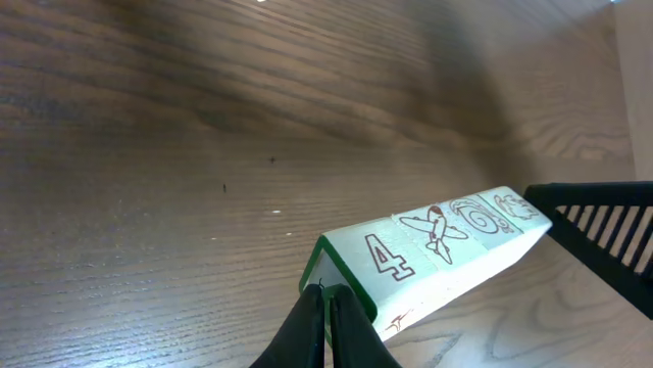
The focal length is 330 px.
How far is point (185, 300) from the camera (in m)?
0.189
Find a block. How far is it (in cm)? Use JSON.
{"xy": [411, 257], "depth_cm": 10.6}
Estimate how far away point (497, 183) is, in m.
0.380
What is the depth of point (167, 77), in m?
0.195
